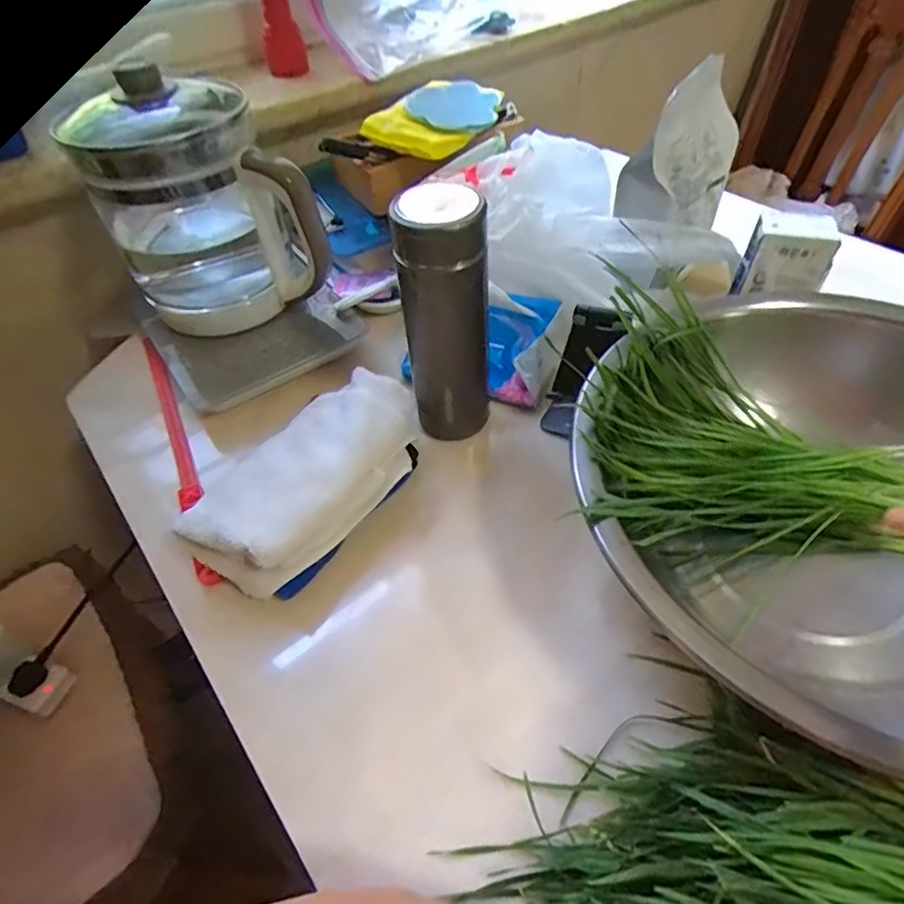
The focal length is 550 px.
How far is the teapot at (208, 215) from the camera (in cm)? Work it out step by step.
Edges: (125, 60), (271, 319)
Actual size ~ 27.2 cm
Size in pixels = sqrt((271 - 125)**2 + (319 - 60)**2) = 297 px
Distance = focal length * actual size / size in pixels = 550 * 27.2 / 297 = 50.4 cm
